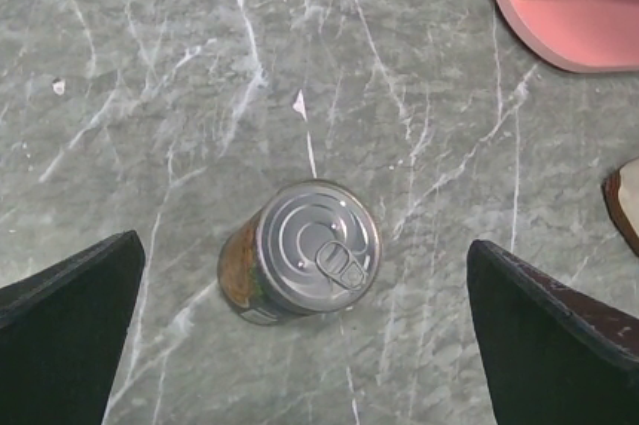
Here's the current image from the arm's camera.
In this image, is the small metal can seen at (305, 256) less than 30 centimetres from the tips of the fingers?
Yep
